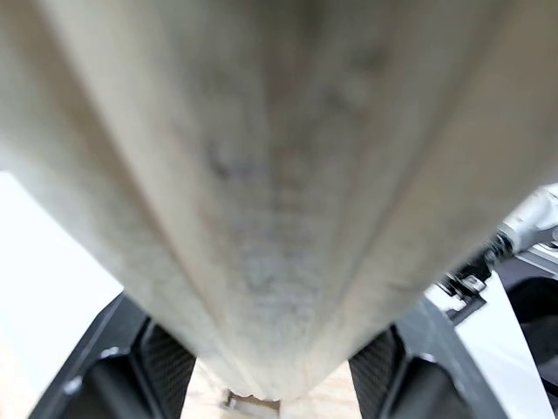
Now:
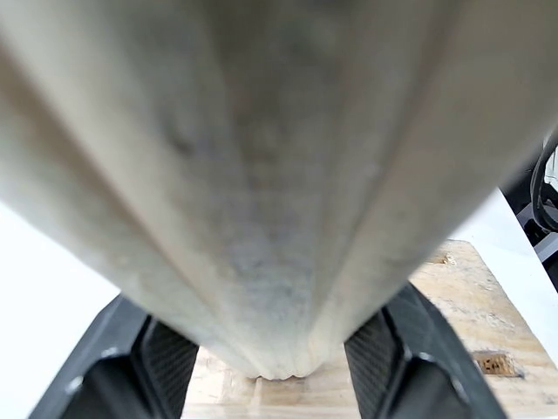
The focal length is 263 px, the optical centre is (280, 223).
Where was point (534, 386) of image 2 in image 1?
out of view
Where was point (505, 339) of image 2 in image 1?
out of view
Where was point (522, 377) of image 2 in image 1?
out of view
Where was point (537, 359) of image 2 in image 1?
out of view
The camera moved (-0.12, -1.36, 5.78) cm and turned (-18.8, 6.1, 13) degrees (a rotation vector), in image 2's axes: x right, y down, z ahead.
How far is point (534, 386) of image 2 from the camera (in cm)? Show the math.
In image 1: out of view, so can't triangulate
Depth ≈ 11.3 cm
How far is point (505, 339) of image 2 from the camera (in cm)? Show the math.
In image 1: out of view, so can't triangulate
Depth ≈ 12.8 cm
